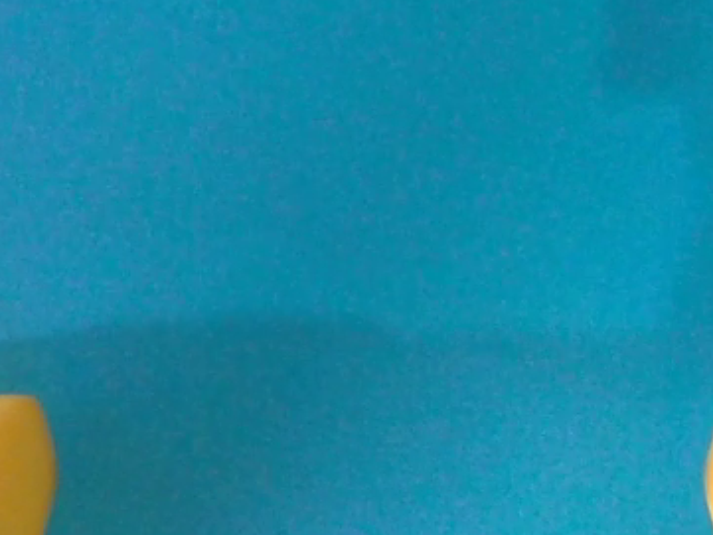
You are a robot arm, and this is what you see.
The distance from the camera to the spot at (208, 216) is 9.4 centimetres.
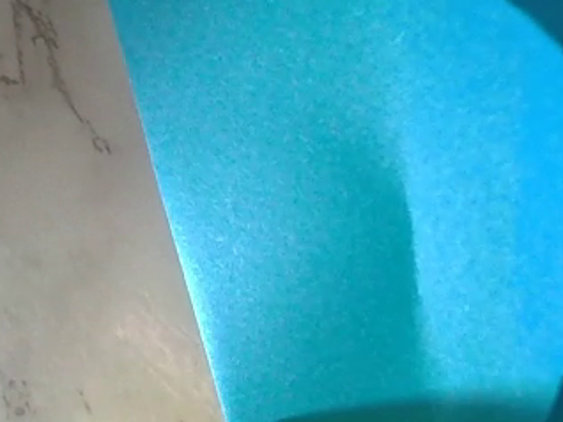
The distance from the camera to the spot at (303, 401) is 8.6 centimetres.
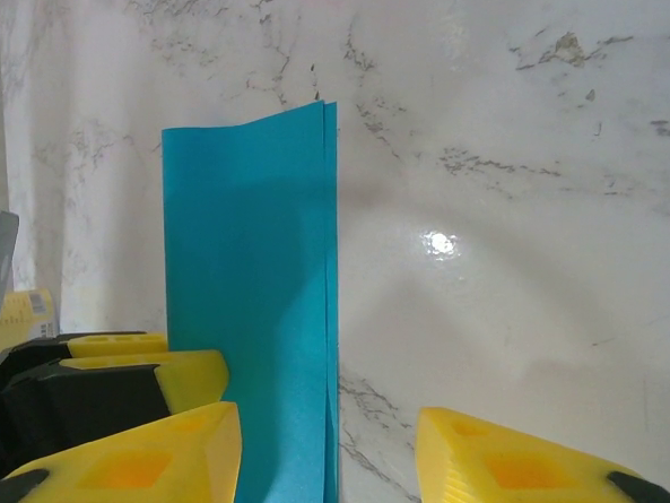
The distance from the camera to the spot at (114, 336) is 21.1 centimetres.
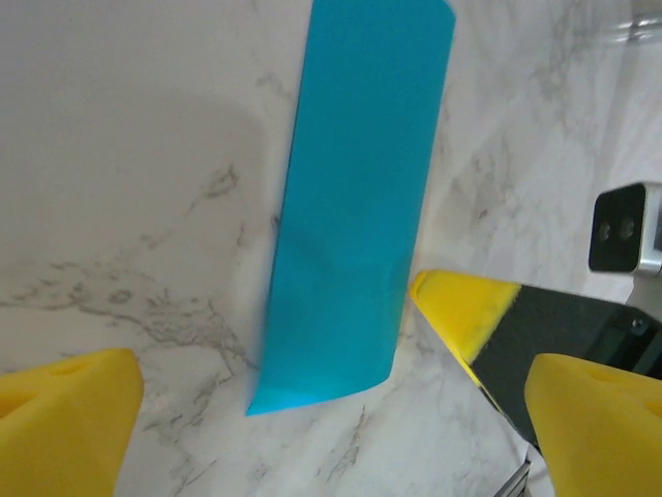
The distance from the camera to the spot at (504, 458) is 51.3 centimetres.
